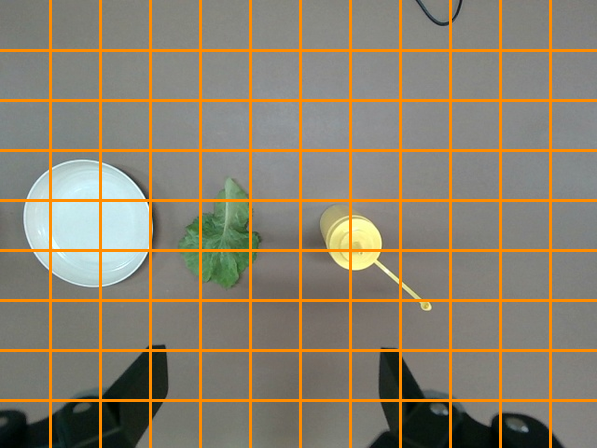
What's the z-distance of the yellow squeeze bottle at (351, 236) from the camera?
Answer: approx. 16 in
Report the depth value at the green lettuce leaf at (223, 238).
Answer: approx. 22 in
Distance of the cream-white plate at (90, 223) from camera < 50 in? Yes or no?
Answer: yes
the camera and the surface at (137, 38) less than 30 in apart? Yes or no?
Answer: yes
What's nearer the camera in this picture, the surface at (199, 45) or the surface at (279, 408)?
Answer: the surface at (199, 45)
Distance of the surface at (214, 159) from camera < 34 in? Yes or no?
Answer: yes
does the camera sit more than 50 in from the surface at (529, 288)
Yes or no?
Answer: no
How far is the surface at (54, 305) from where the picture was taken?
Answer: approx. 23 in
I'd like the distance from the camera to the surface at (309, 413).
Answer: approx. 25 in
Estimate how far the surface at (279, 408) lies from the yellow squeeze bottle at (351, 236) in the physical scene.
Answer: approx. 15 in
